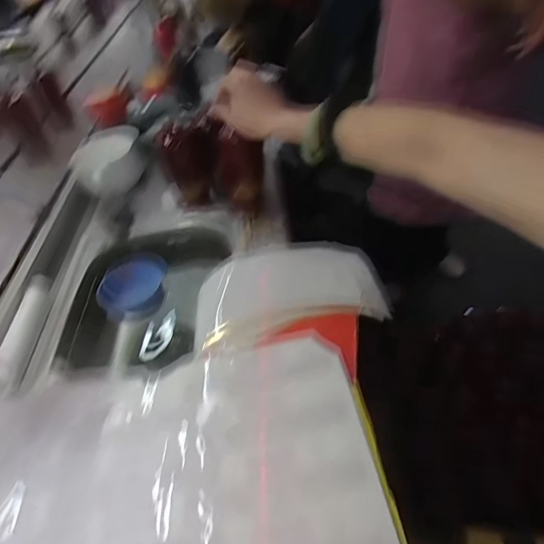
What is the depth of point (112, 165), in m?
0.863
